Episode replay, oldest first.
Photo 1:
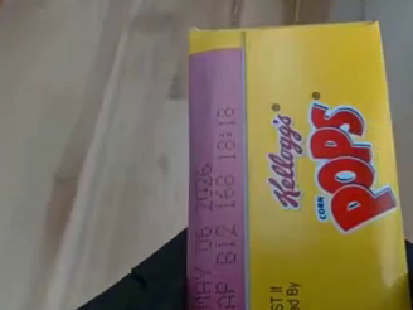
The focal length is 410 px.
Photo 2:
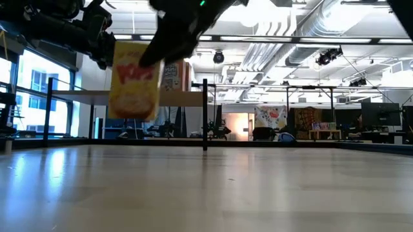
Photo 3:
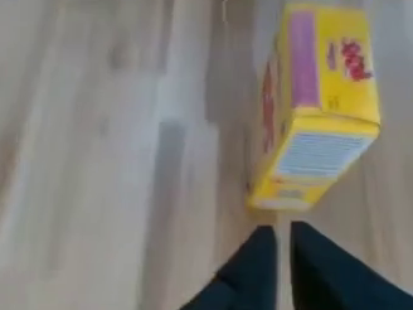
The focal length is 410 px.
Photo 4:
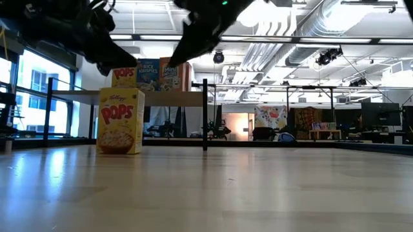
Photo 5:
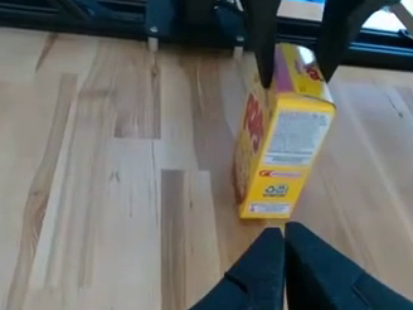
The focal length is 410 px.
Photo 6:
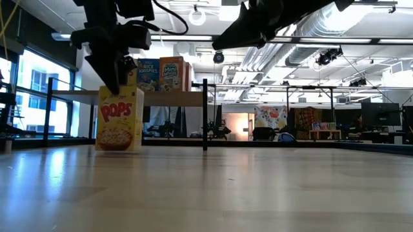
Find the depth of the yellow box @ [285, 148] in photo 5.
284 millimeters
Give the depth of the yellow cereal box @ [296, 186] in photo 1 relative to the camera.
75 millimeters
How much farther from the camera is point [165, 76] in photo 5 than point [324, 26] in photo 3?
288 millimeters
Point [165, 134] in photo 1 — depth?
285 millimeters
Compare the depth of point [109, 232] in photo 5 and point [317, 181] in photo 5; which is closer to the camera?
point [109, 232] in photo 5
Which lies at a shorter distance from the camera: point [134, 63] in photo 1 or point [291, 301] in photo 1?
point [291, 301] in photo 1
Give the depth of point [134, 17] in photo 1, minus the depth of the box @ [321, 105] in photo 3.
152 millimeters
